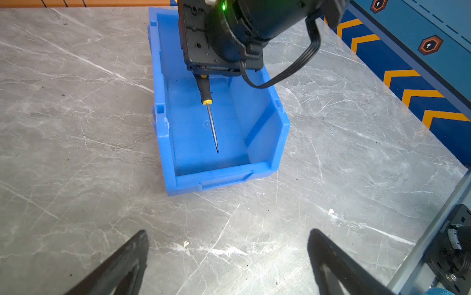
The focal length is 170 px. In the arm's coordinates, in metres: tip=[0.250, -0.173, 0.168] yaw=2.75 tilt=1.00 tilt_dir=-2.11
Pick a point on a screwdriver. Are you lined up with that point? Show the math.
Screwdriver: at (203, 93)
Going straight down, the gripper lands at: (202, 244)
Gap right in the picture ≈ -0.021 m
Gap up in the picture ≈ 0.163 m
Picture right, in the arm's axes = (cos(yaw), sin(yaw)) = (cos(2.75), sin(2.75)) = (-0.924, 0.382)
Picture up, in the arm's axes = (-sin(yaw), cos(yaw)) = (-0.382, -0.924)
Move = gap right * picture right + gap up * picture up = -0.021 * (-0.924, 0.382) + 0.163 * (-0.382, -0.924) = (-0.043, -0.159) m
Goal = tip + move = (0.250, -0.173) + (-0.043, -0.159) = (0.207, -0.332) m
Length of the move = sqrt((-0.043)^2 + (-0.159)^2) = 0.165 m
Lined up (within 0.02 m)? 0.165 >= 0.02, so no
